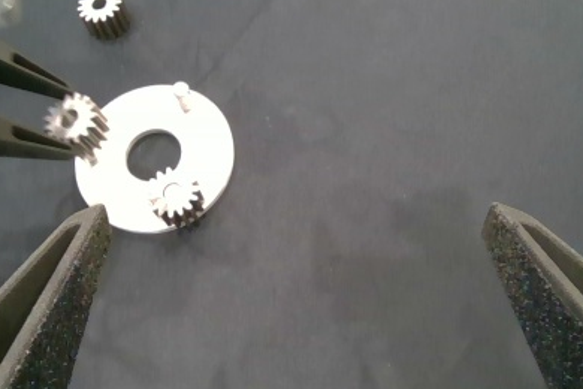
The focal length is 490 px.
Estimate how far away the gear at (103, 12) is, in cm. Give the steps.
True size ≈ 3.8 cm
Opposite edges: (84, 19), (122, 7)
Apparent size = √((122 - 84)² + (19 - 7)²) = 40 px
Depth = focal length × true size / apparent size = 490 × 3.8 / 40 = 46.5 cm
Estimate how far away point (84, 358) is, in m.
0.38
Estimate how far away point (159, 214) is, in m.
0.38
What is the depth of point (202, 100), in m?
0.42
